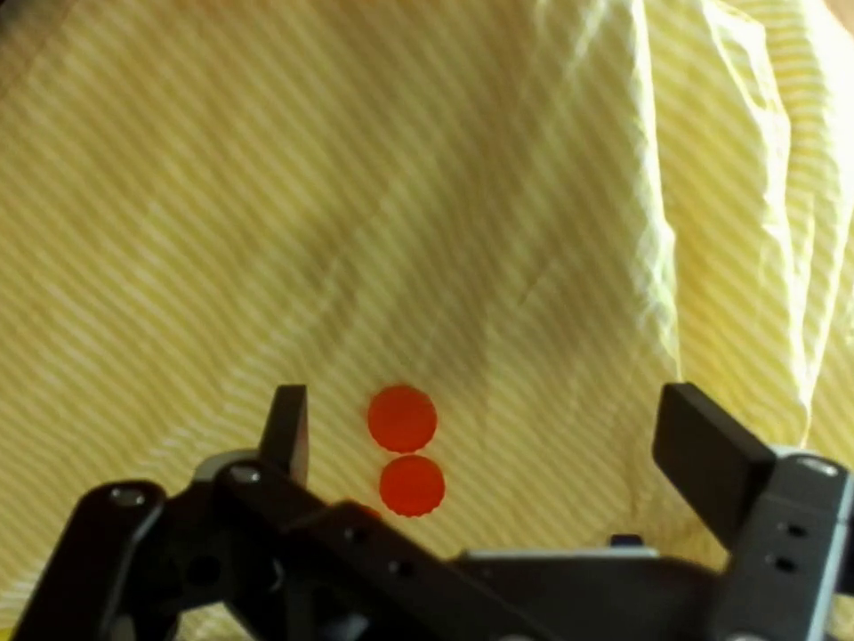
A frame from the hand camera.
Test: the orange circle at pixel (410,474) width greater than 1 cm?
Yep.
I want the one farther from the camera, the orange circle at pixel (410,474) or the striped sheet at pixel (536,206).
The orange circle.
